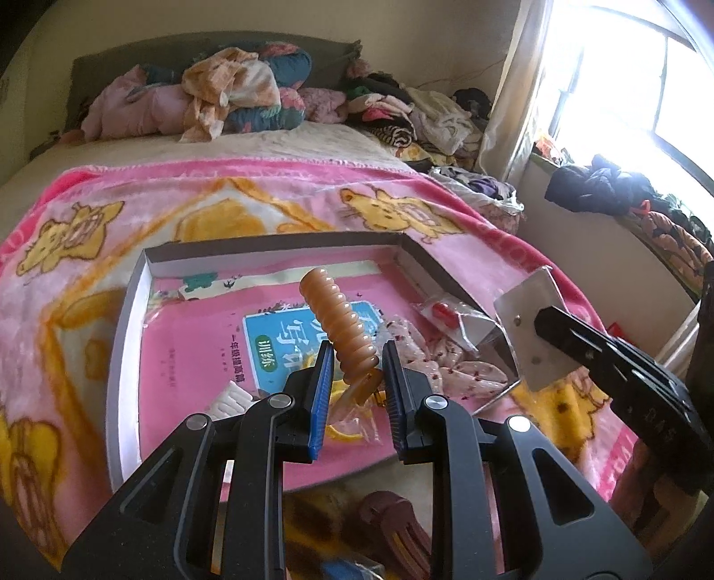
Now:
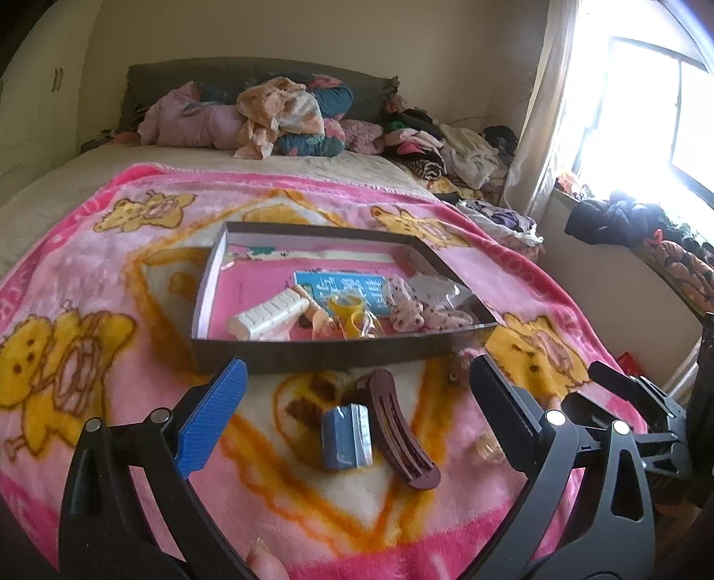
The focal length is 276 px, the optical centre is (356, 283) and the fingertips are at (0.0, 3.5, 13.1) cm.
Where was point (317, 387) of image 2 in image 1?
[305, 521]
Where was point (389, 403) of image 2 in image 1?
[407, 529]
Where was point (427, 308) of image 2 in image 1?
[444, 368]
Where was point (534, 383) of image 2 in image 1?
[564, 429]
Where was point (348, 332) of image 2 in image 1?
[339, 440]
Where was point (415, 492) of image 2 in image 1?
out of view
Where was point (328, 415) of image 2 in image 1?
[333, 573]
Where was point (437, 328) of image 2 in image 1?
[461, 395]
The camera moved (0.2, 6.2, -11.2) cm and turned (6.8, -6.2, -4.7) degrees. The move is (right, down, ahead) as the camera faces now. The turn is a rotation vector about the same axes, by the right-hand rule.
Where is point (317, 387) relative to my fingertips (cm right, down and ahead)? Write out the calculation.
Match in image 1: (305, 521)
Lens distortion: too large to triangulate
Depth by eye ≈ 20.9 cm
Right of the camera ≈ -3.1 cm
Down from the camera ≈ 8.4 cm
From the fingertips = (right, down, depth) − fingertips = (-3.1, 8.4, 20.9) − (0.0, 3.5, 13.1) = (-3.1, 4.9, 7.8) cm
Between the fingers? no
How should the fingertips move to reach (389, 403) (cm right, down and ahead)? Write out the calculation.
Match in image 1: (407, 529)
Lens distortion: too large to triangulate
Depth by eye ≈ 20.1 cm
Right of the camera ≈ 2.6 cm
Down from the camera ≈ 9.4 cm
From the fingertips = (right, down, depth) − fingertips = (2.6, 9.4, 20.1) − (0.0, 3.5, 13.1) = (2.6, 5.9, 7.0) cm
Between the fingers? no
